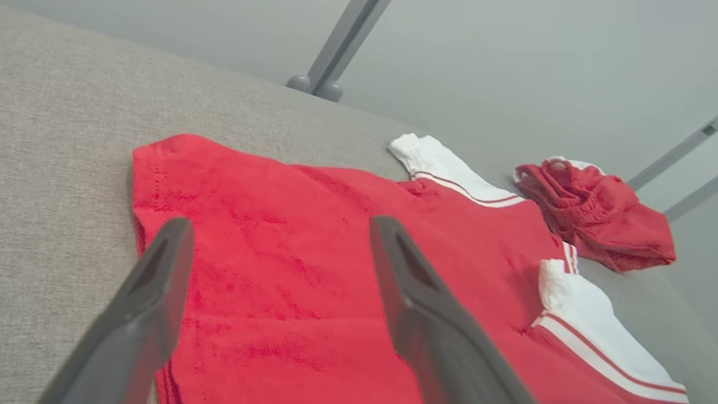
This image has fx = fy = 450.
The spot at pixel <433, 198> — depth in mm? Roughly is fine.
Measured from the camera, the spot at pixel <433, 198> is 410 mm away.
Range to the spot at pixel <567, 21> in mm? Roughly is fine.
The camera is separated from the spot at pixel <567, 21> by 846 mm.
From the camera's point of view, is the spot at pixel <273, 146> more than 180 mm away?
yep
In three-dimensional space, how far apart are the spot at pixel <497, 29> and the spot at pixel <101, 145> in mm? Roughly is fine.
distance from the spot at pixel <497, 29> to the spot at pixel <101, 145> is roughly 737 mm
